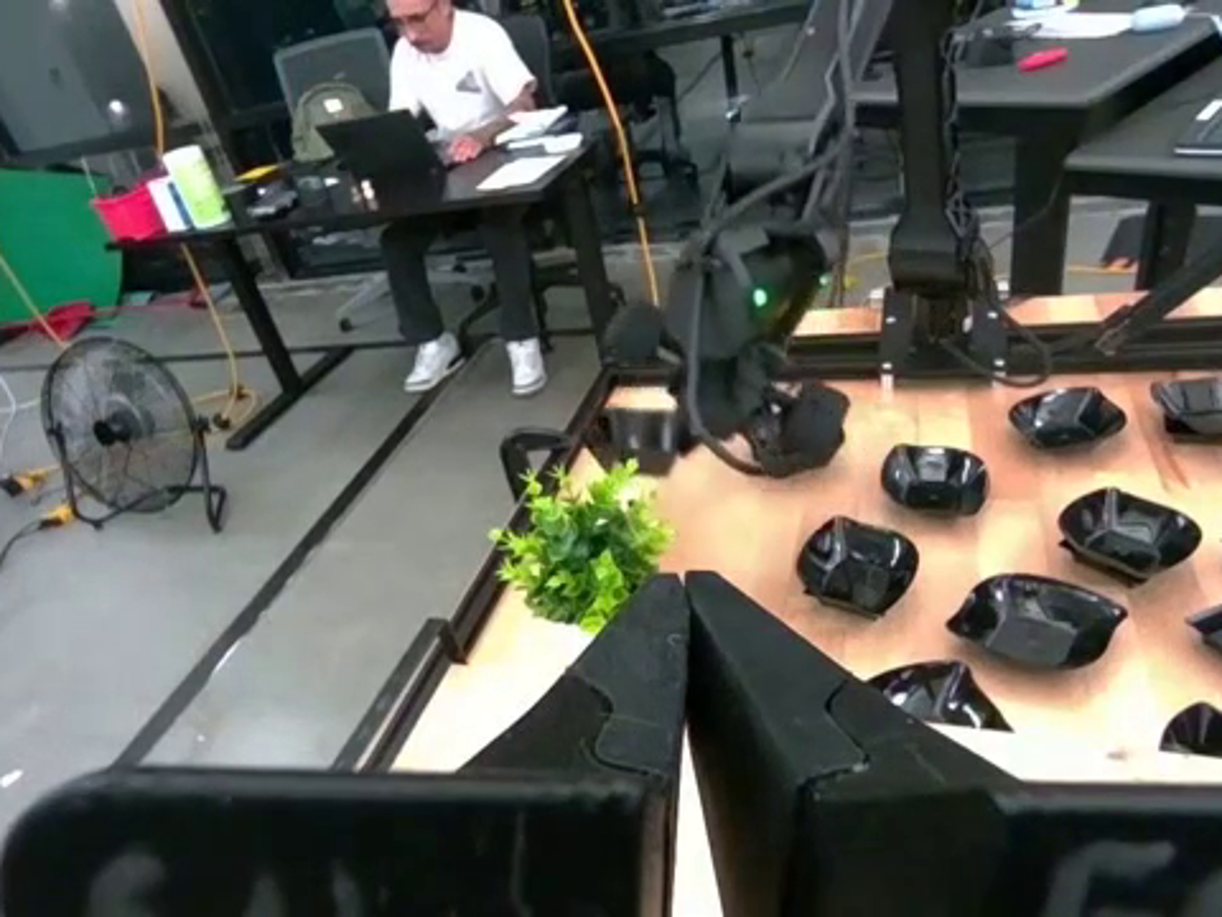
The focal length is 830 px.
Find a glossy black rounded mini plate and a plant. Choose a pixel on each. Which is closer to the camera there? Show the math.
Glossy black rounded mini plate: at (935, 480), depth ~ 66.9 cm
Plant: at (584, 556), depth ~ 54.6 cm
Compare the depths: 54.6 < 66.9
Closer: plant
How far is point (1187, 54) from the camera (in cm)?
113.0
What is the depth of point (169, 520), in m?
2.355
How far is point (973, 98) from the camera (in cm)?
110.5
